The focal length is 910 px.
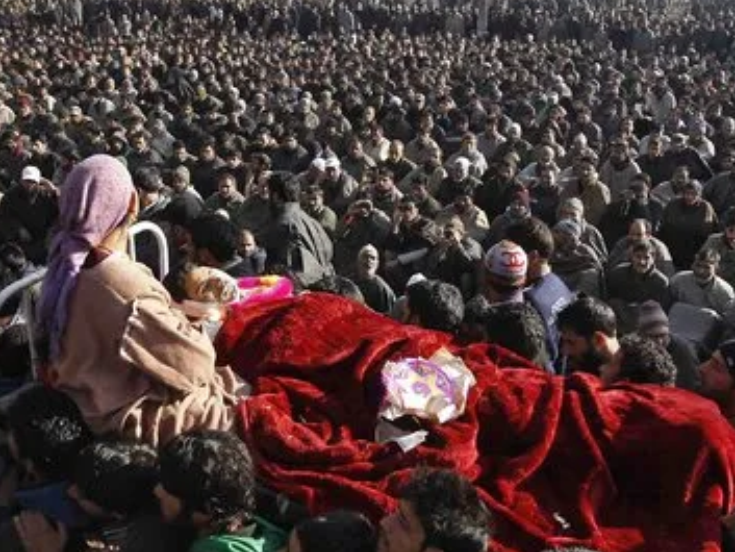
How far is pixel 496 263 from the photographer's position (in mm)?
4311

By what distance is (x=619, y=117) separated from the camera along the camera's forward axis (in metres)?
11.8

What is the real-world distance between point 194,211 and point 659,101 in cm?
852

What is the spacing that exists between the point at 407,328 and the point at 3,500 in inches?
54.9

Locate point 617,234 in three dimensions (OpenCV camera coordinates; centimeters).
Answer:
(208, -35, 756)

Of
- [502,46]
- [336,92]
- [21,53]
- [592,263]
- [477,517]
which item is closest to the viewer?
[477,517]

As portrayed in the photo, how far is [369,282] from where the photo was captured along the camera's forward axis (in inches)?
227

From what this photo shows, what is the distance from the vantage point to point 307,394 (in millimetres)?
2890

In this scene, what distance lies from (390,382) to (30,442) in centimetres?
101

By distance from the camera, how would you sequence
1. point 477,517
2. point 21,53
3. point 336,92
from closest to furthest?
point 477,517
point 336,92
point 21,53

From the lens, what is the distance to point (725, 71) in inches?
635

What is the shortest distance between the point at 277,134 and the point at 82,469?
817 cm

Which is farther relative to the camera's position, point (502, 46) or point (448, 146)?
point (502, 46)

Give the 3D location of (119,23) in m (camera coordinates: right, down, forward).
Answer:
(-6.03, -6.14, 22.17)

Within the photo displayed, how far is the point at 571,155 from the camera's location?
32.1 ft

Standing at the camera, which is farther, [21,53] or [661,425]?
[21,53]

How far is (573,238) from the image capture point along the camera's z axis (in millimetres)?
6167

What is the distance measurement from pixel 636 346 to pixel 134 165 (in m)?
6.46

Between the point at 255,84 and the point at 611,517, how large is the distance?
11.9 m

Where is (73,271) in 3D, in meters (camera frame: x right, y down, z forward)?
(-0.83, -0.01, 2.58)

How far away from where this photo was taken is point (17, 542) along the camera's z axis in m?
2.49

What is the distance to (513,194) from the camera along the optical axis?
781 cm

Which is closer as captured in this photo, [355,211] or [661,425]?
[661,425]
